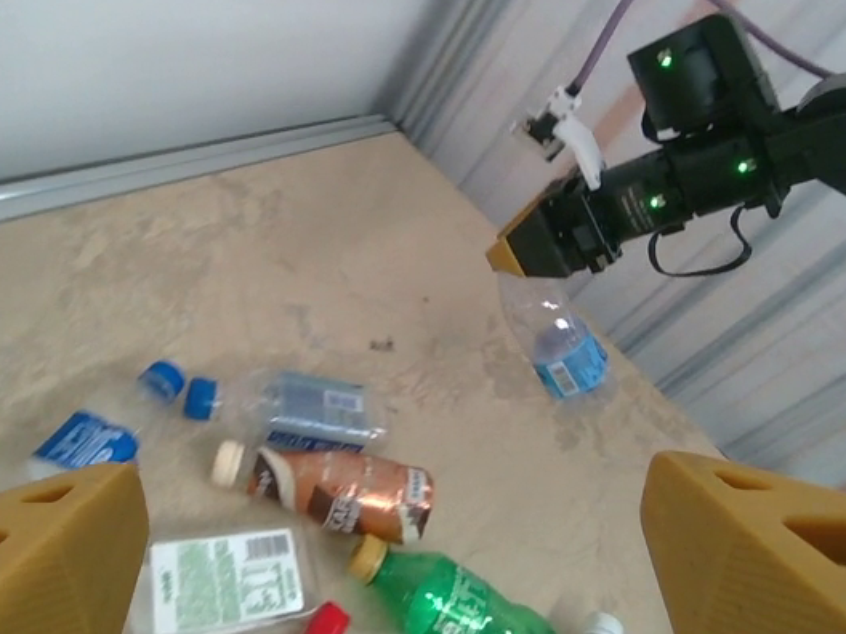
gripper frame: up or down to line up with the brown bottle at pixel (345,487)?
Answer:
In the tool frame, the vertical direction toward the brown bottle at pixel (345,487) is down.
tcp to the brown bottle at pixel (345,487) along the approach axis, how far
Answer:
Depth-wise, along the approach, the brown bottle at pixel (345,487) lies in front of the fingers by 26.4 centimeters.
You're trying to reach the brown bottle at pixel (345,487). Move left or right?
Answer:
The brown bottle at pixel (345,487) is positioned to the gripper's left.
